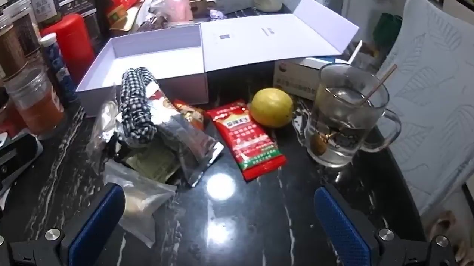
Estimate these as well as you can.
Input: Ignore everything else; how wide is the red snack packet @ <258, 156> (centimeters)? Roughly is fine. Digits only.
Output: 5
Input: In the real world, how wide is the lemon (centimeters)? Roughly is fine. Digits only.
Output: 6
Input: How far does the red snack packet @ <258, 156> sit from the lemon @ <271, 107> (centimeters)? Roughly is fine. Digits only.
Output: 7
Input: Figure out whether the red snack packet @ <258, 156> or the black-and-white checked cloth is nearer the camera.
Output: black-and-white checked cloth
